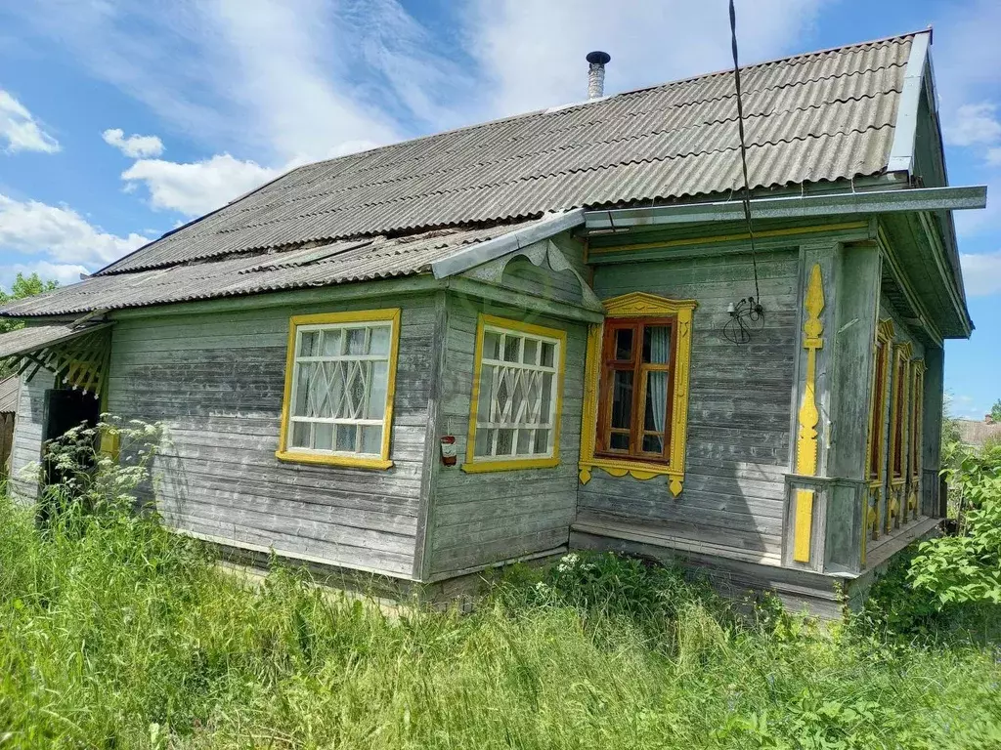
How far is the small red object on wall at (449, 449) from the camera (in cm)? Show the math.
Endpoints: (447, 434), (449, 467)
True size ≈ 26.9 cm
Apparent size = √((449 − 447)² + (467 − 434)²) = 33 px
Focal length ≈ 680 px
Distance from the camera = focal length × true size ÷ apparent size = 680 × 26.9 ÷ 33 = 554.3 cm
